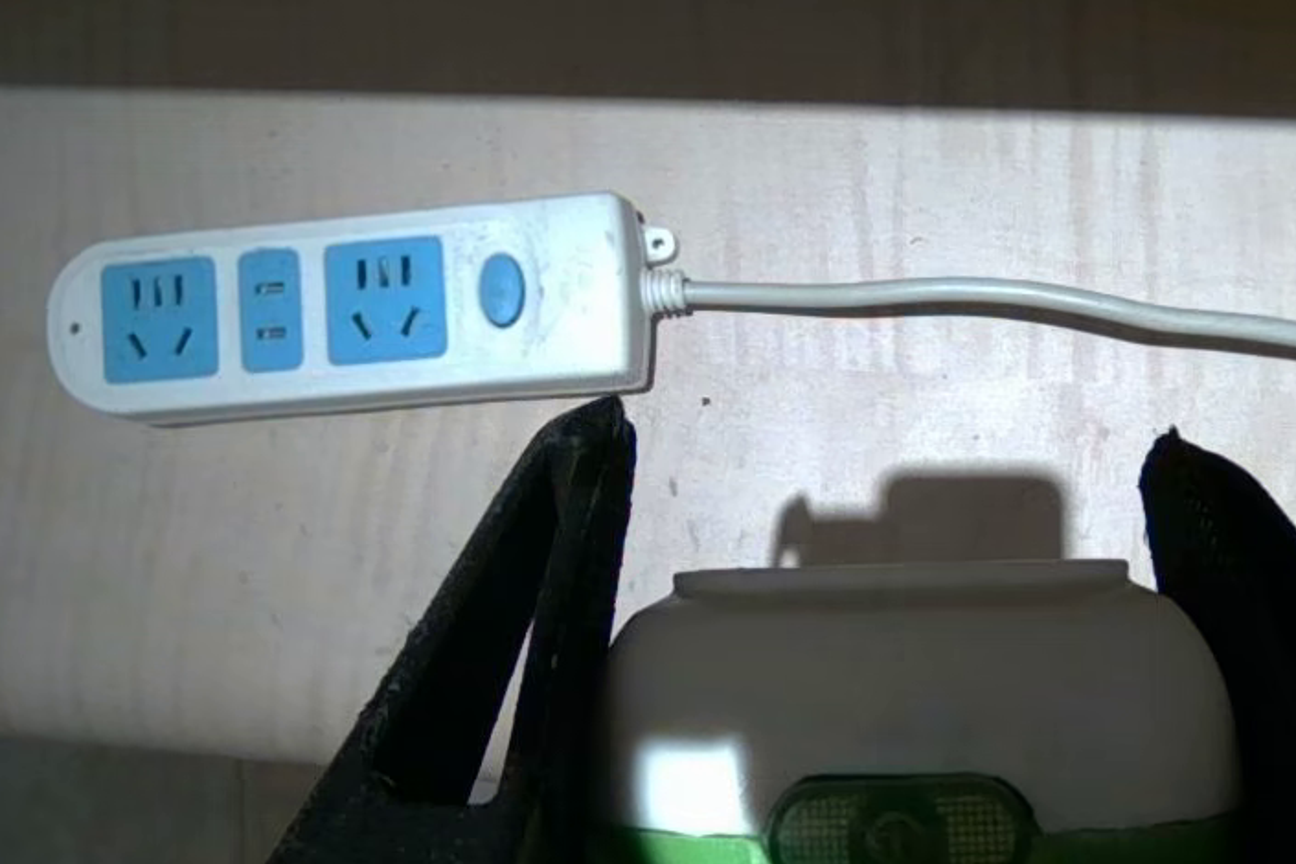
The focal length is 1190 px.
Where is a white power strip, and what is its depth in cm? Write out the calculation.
Position in the image: (464, 304)
Opposite edges: (48, 308), (1158, 306)
Apparent size = √((1158 - 48)² + (308 - 306)²) = 1110 px
Physical size ≈ 31.2 cm
Depth = focal length × physical size / apparent size = 1190 × 31.2 / 1110 = 33.4 cm
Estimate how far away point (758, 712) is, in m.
0.079
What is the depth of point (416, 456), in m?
0.362
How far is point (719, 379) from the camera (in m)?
0.355
